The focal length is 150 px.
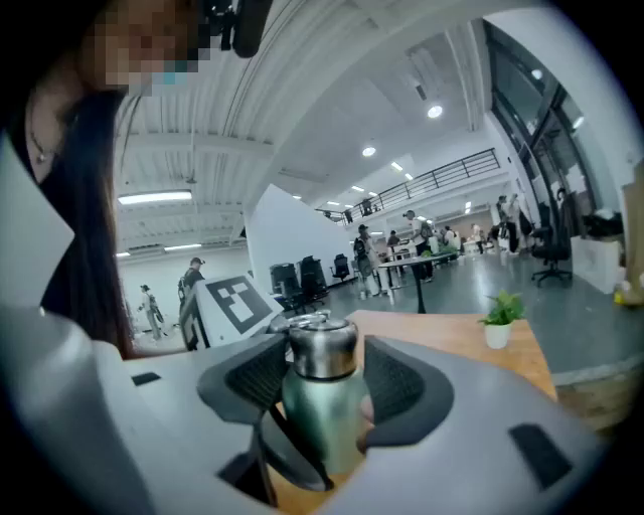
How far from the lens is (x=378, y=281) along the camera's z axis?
10.254ft

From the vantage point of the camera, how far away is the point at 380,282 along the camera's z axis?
3.054 m

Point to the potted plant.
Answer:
(499, 320)
